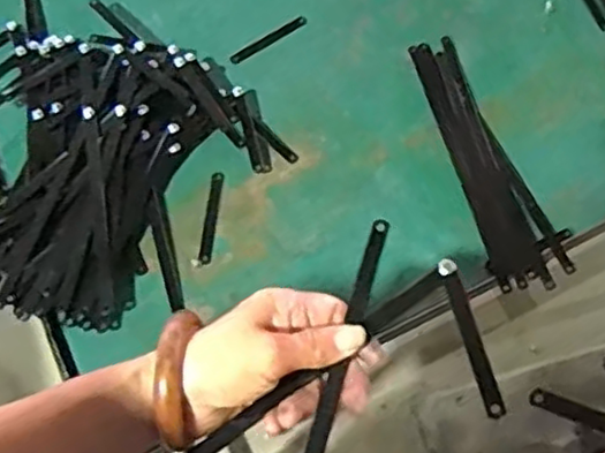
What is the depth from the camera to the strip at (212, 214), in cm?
80.1
